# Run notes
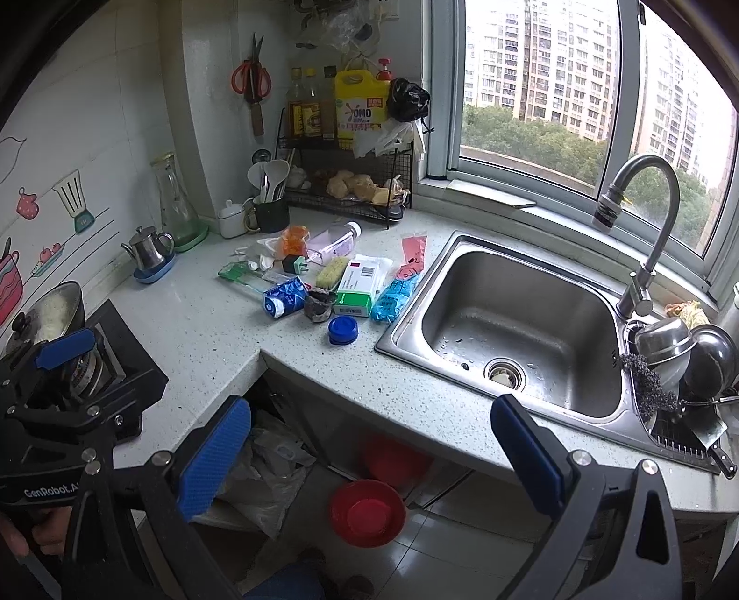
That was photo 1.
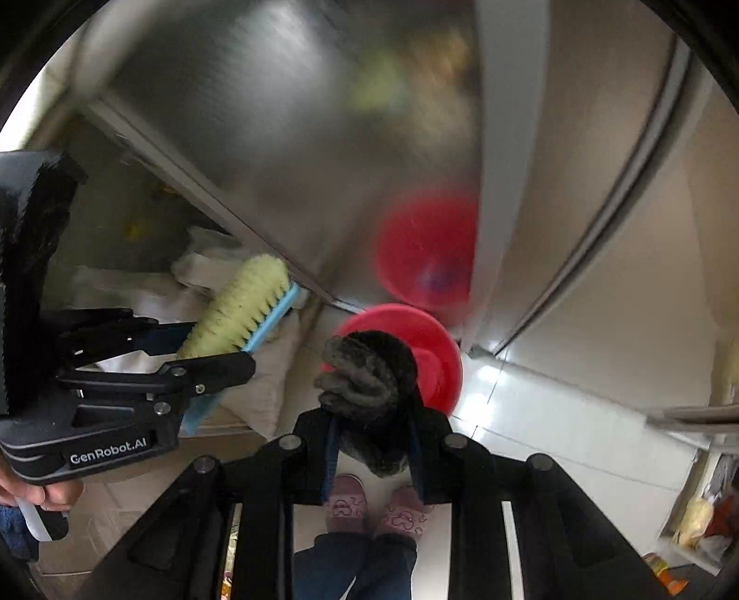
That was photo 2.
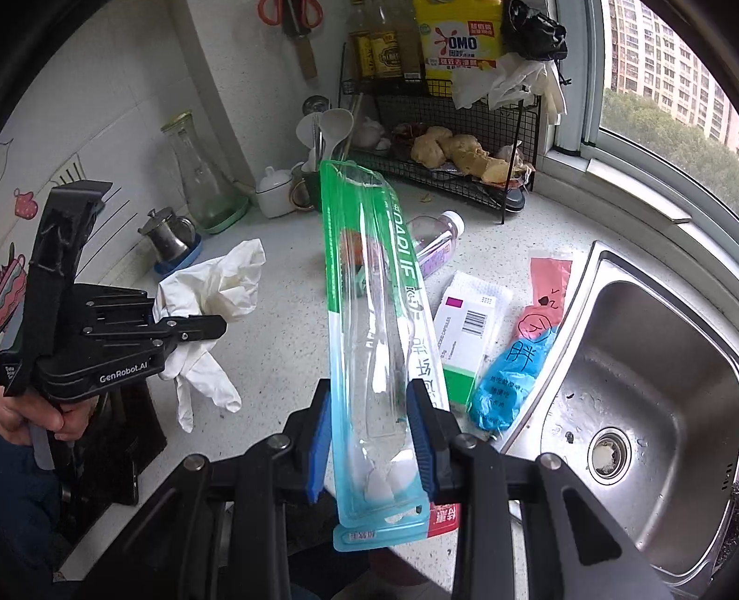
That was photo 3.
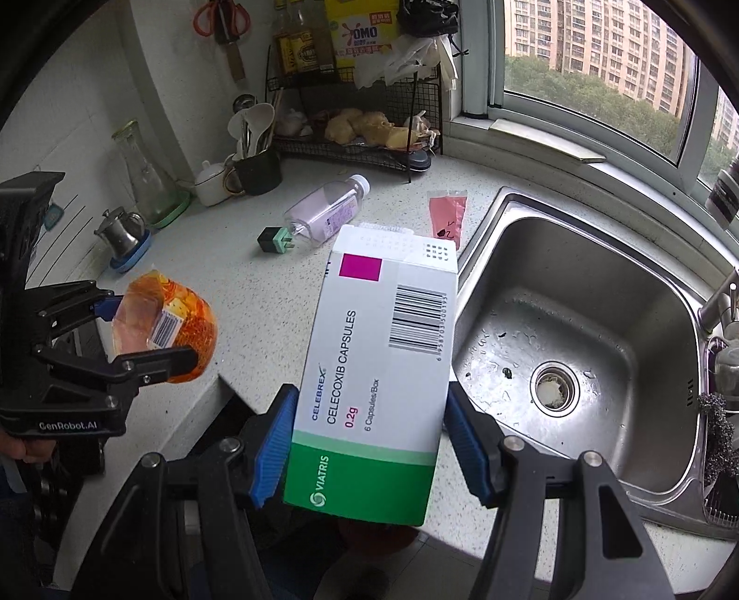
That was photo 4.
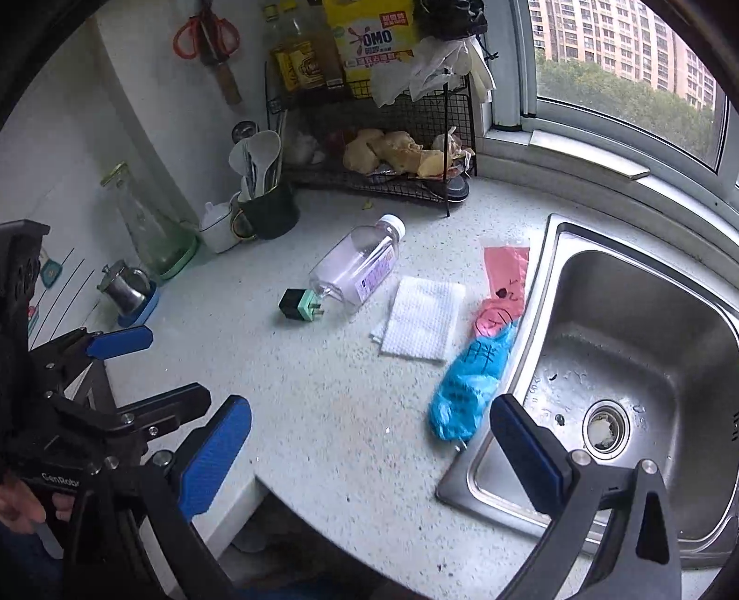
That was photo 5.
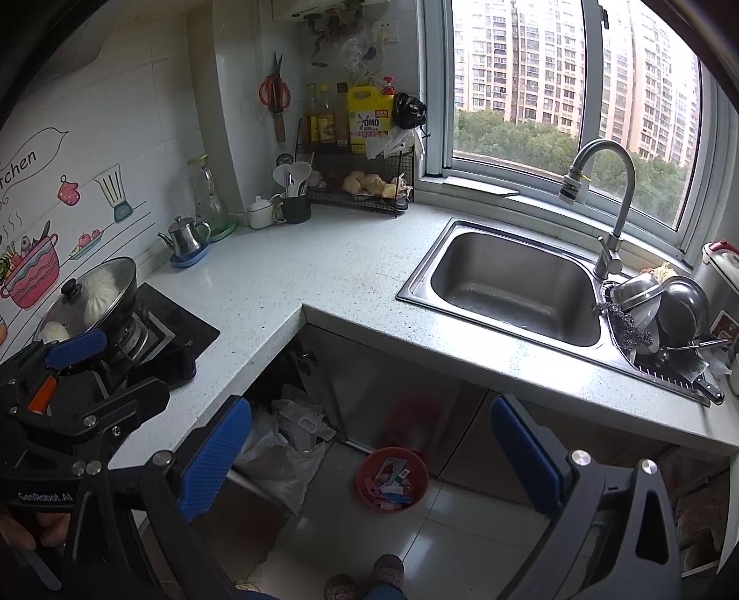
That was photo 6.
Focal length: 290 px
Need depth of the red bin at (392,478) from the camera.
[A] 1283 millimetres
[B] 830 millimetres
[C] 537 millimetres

[B] 830 millimetres

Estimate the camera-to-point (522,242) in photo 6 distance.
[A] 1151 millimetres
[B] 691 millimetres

[B] 691 millimetres

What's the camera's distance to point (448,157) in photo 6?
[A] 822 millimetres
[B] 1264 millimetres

[A] 822 millimetres

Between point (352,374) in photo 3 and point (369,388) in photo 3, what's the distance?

11 millimetres

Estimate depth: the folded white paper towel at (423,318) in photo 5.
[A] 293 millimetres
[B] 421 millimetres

[A] 293 millimetres

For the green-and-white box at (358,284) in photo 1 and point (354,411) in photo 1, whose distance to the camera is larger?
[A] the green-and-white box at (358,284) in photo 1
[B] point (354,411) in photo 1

[A] the green-and-white box at (358,284) in photo 1

